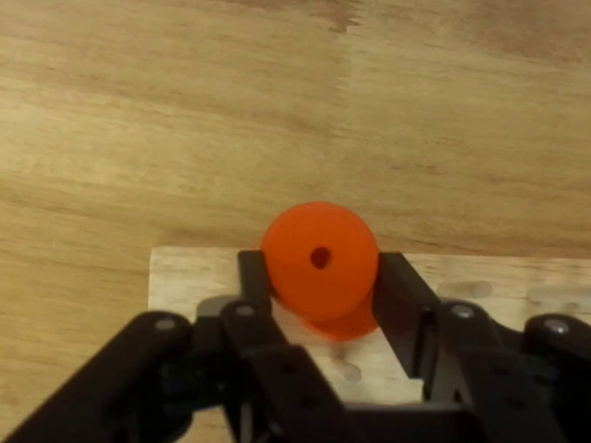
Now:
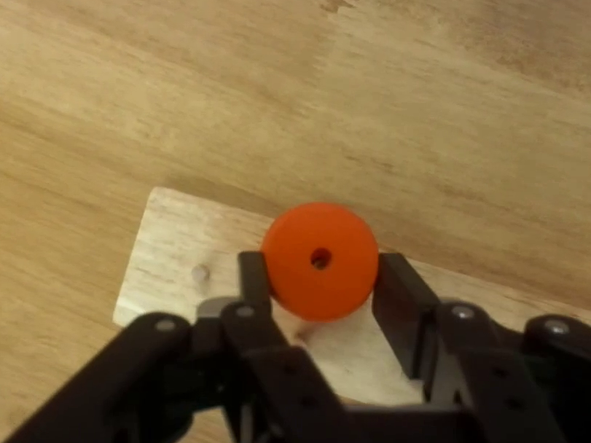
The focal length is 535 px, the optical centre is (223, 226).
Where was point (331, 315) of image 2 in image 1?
moved
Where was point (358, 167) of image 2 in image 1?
[405, 175]
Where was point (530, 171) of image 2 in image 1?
[558, 145]
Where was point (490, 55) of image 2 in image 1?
[494, 46]
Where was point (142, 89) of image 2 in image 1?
[176, 143]
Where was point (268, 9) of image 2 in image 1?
[280, 41]
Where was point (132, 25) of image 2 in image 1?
[149, 81]
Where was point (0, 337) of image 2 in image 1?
hidden
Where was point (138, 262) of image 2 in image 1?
hidden
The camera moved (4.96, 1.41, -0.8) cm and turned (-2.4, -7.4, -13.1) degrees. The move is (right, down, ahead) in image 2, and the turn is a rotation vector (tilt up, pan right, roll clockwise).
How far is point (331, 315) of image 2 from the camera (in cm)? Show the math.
In image 1: it moved, so can't triangulate
Depth by eye ≈ 15.9 cm
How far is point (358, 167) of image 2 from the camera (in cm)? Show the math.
In image 1: (405, 175)
Lens distortion: small
With the camera's turn undone = (405, 175) rotated by (2.4, 7.4, 13.1) degrees = (496, 202)
Disparity in x = 496 - 358 = 138 px
Pixels from centre = 496 - 223 = 273 px
Depth = (focal length × move right - pixels from centre × move ahead) / disparity = (535 × 4.96 - 273 × (-0.8)) / 138 = (2653.6 - (-218.4)) / 138 = 2872 / 138 = 20.8 cm
